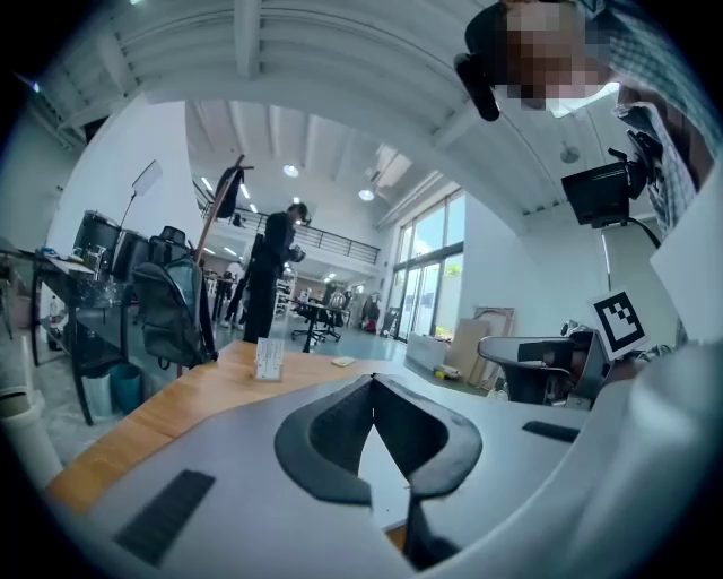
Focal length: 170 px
[request] Which of point (345, 138) and point (313, 267) is the camera farther from?
A: point (345, 138) B: point (313, 267)
[reply] B
[request] Of point (331, 244) and point (501, 281), which is a longer way from the camera?
A: point (501, 281) B: point (331, 244)
[reply] B
[request] If you measured from the camera, would point (430, 261) or point (505, 165) be closer?
A: point (505, 165) B: point (430, 261)
[reply] A
[request] Need depth of point (251, 146) from the camera.
A: 1.77 meters B: 3.80 meters
[reply] B
[request] How far off is point (501, 281) from point (331, 244)?
A: 3.21 meters B: 1.90 meters C: 5.43 meters D: 1.12 meters
[reply] C
